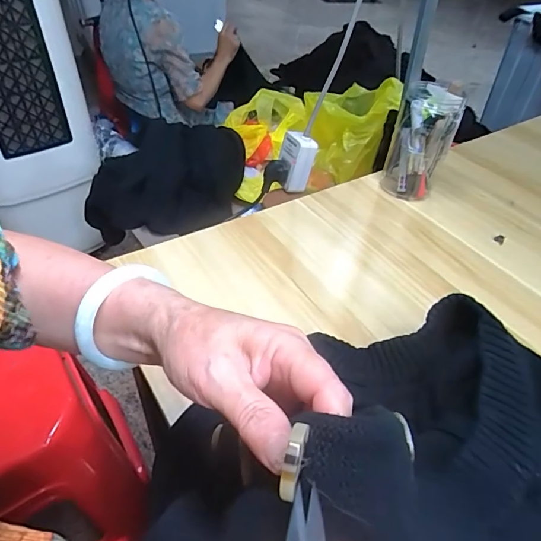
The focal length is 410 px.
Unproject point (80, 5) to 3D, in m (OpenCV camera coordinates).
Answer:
(-0.979, -1.368, 2.132)

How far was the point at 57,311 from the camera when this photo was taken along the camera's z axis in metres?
0.266

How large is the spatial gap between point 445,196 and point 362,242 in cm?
20.0

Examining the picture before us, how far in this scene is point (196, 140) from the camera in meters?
0.854

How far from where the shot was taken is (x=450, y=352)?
351 mm

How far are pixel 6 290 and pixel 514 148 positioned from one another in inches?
33.69

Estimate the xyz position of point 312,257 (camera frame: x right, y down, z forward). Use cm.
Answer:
(5.5, -1.7, 53.9)

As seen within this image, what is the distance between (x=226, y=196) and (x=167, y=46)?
743mm

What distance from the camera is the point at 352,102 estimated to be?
0.874m

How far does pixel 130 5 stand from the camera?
1.269m

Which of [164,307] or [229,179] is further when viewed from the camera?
[229,179]

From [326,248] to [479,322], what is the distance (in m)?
0.242

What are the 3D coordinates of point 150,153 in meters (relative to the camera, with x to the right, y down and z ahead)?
(-0.253, -0.245, 0.868)

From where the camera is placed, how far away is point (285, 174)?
2.245 ft

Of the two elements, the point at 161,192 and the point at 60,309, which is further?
the point at 161,192

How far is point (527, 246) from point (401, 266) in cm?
19.8

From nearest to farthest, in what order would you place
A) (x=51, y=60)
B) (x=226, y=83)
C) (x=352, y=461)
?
(x=352, y=461)
(x=51, y=60)
(x=226, y=83)

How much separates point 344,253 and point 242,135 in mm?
475

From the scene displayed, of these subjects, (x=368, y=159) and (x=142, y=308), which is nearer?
(x=142, y=308)

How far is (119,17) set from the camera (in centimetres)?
131.0

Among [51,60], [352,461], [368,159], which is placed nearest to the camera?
[352,461]

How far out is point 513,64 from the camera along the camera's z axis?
2012mm

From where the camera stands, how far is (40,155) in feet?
3.661
